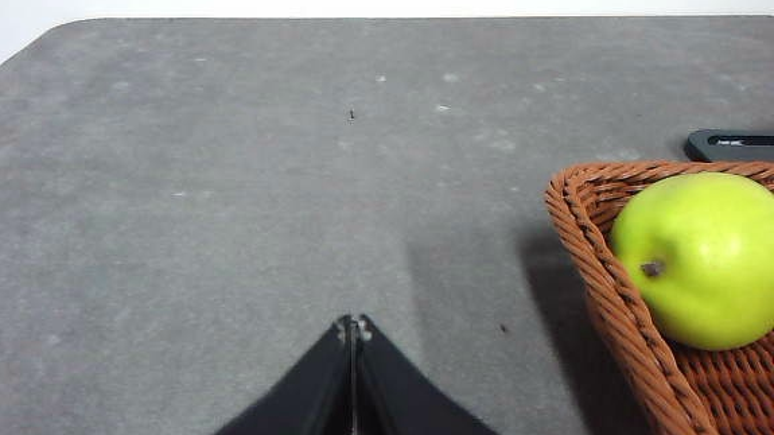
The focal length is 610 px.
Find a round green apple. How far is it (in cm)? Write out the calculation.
Location: (691, 237)
Edge pixels: (692, 174), (692, 345)
Apparent span = 345 − 174 = 171 px
Real span ≈ 6.9 cm
Distance from the camera = focal length × real span ÷ apparent span = 610 × 6.9 ÷ 171 = 24.6 cm
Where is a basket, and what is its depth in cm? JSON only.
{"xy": [734, 416], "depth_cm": 23.9}
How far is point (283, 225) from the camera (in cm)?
36.9
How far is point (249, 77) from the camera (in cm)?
57.1
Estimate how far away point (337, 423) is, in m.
0.104
